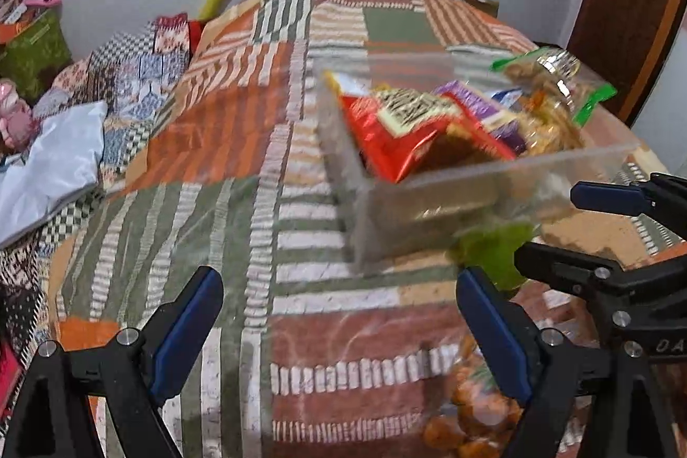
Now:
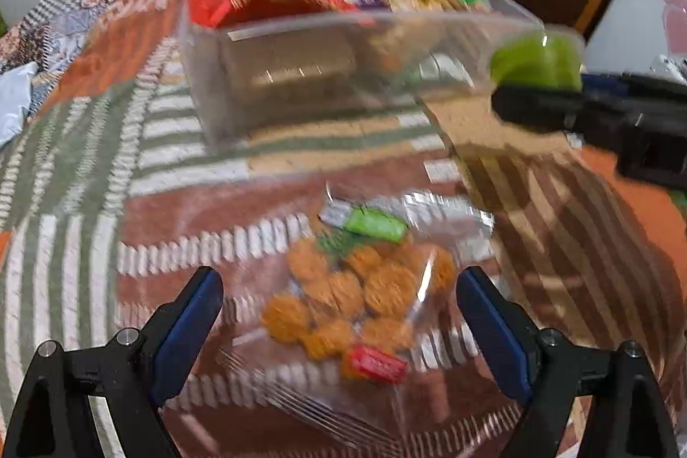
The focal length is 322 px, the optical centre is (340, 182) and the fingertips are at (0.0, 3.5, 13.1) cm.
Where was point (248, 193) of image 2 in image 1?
[401, 322]
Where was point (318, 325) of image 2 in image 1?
[472, 437]
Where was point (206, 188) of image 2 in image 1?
[359, 314]
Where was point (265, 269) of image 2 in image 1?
[422, 392]
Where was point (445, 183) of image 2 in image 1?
[559, 307]
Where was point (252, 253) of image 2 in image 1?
[410, 378]
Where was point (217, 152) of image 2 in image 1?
[363, 274]
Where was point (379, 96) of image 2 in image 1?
[502, 216]
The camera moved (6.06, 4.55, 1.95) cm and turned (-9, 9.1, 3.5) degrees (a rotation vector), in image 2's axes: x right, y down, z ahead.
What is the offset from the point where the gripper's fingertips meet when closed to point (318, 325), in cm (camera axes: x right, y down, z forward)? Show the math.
In image 1: (472, 437)
Lens distortion: too large to triangulate
Depth ≈ 11.6 cm
Right of the camera ≈ -0.9 cm
Down from the camera ≈ 5.5 cm
Offset = (right, down, depth) - fingertips = (-0.9, 5.5, 11.6) - (0.0, 3.5, 13.1) = (-0.9, 2.0, -1.5) cm
Between the fingers? maybe
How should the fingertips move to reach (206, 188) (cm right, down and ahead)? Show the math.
In image 1: (359, 314)
Lens distortion: too large to triangulate
Depth ≈ 16.8 cm
Right of the camera ≈ -7.4 cm
Down from the camera ≈ 0.3 cm
Offset = (right, down, depth) - fingertips = (-7.4, 0.3, 16.8) - (0.0, 3.5, 13.1) = (-7.4, -3.2, 3.7) cm
Between the fingers? no
